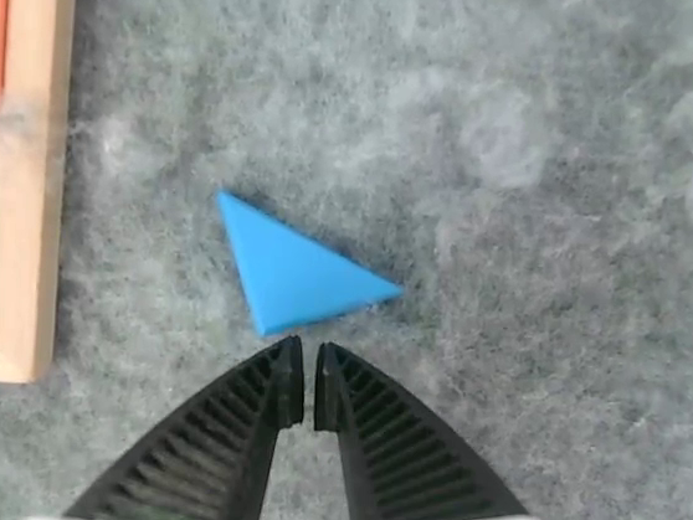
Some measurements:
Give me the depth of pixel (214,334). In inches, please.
About 5 inches
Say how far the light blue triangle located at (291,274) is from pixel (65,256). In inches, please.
About 2 inches
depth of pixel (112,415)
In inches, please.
About 5 inches
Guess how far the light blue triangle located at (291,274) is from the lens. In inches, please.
About 5 inches
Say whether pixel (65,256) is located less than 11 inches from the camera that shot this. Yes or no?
Yes
